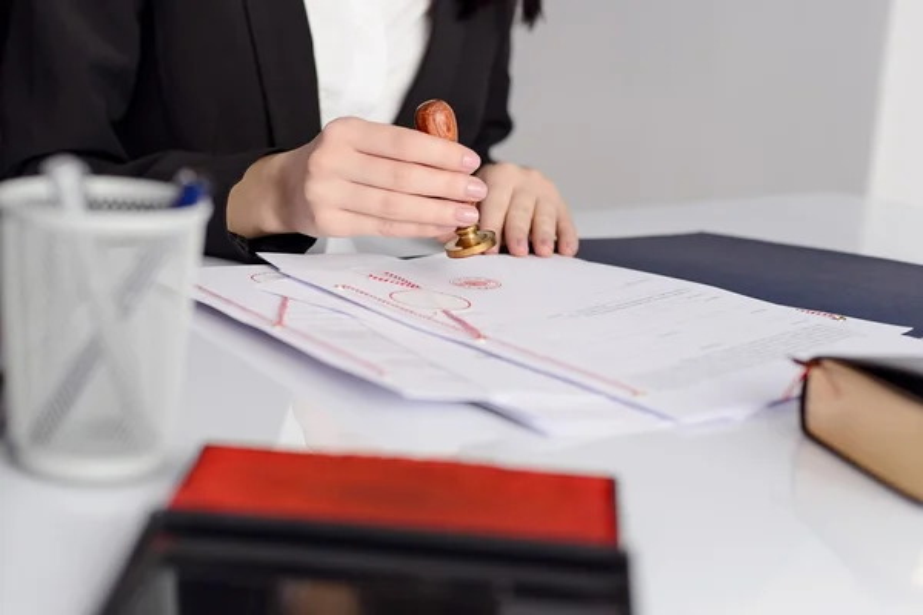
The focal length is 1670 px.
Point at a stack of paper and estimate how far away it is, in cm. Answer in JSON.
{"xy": [543, 334], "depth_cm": 103.6}
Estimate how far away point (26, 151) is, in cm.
137.9
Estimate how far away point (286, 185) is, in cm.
123.2
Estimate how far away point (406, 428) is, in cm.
91.1
